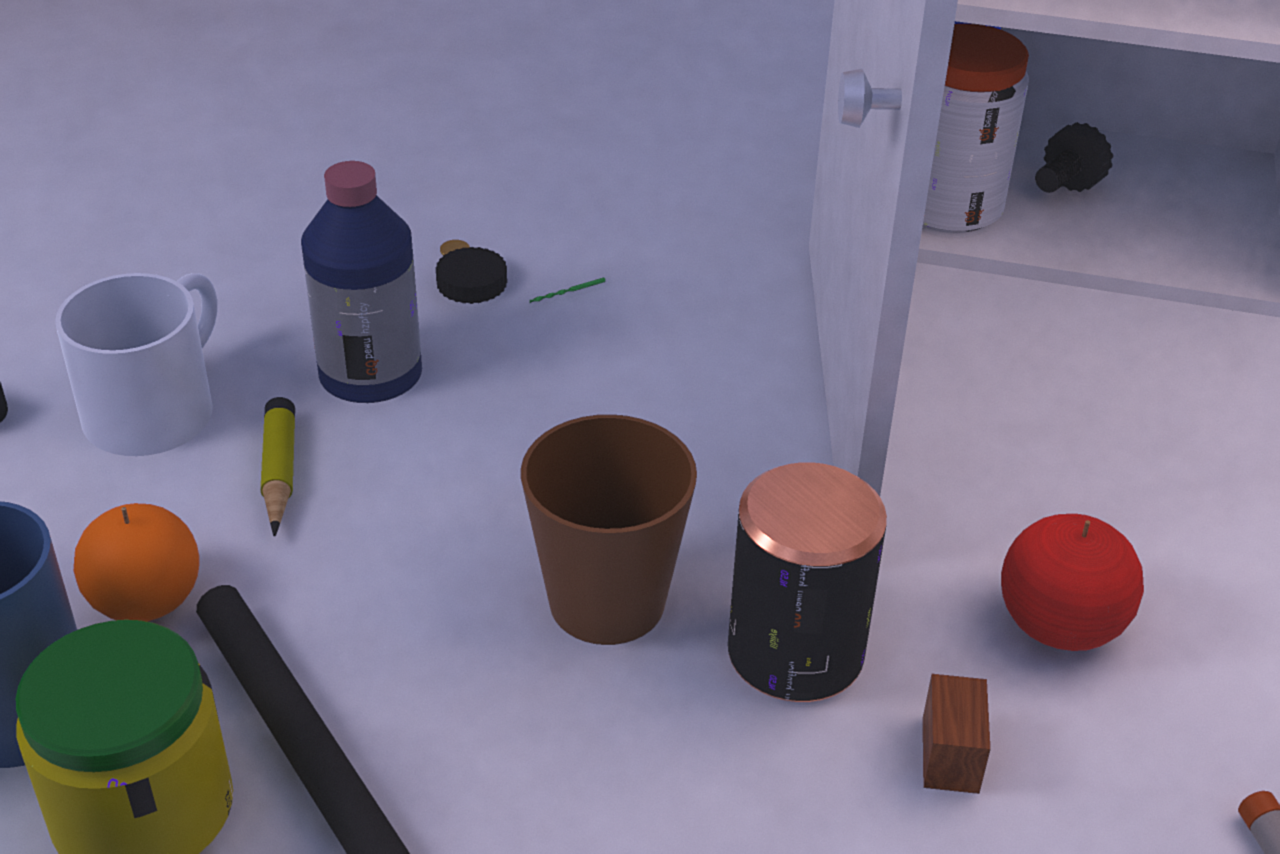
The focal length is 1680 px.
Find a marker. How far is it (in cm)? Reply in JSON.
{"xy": [277, 458], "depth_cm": 99.5}
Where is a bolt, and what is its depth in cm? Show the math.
Location: (1075, 159)
Edges: (1044, 158), (1112, 155)
Apparent size = sqrt((1112 - 1044)**2 + (158 - 155)**2) = 68 px
Actual size ~ 5.0 cm
Depth = focal length * actual size / apparent size = 1680 * 5.0 / 68 = 123.5 cm
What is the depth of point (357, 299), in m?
1.011
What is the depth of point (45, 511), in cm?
98.3
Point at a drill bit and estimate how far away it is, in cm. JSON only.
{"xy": [570, 289], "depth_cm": 115.7}
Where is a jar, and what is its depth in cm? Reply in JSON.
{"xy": [977, 129], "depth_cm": 114.1}
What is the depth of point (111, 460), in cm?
101.8
